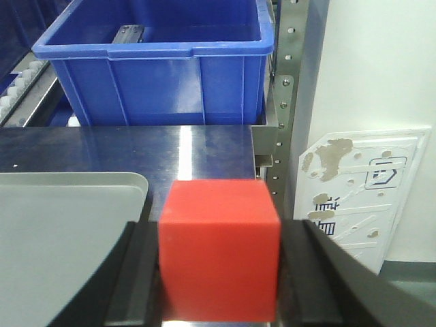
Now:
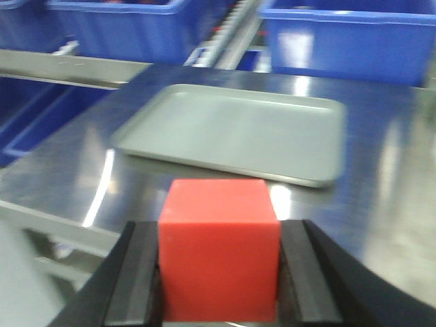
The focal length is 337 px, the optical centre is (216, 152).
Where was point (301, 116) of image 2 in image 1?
[94, 205]
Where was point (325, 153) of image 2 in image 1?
hidden
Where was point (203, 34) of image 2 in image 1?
out of view
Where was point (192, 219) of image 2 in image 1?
moved
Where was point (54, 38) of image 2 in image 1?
out of view
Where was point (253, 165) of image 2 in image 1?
out of view
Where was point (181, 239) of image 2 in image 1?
moved
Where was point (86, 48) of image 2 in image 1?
out of view
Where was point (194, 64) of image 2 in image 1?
out of view
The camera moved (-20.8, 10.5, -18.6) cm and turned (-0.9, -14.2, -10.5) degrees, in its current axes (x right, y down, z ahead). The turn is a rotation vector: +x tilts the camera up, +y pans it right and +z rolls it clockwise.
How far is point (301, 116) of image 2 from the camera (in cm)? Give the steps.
Match in image 1: (94, 205)
Lens distortion: small
Without the rotation = (94, 205) rotated by (0.9, 14.2, 10.5) degrees = (176, 182)
Disparity in x = 176 − 301 = -125 px
Pixels from centre = 176 − 216 = -40 px
Depth = (focal length × move right − pixels from centre × move ahead) ÷ disparity = (337 × (-20.8) − (-40) × (-18.6)) ÷ (-125) = (-7009.6 − 744) ÷ (-125) = -7753.6 ÷ (-125) = 62.0 cm
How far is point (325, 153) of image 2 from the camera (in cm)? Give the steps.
Match in image 1: hidden, so can't triangulate
Depth by eye ≈ 52.8 cm
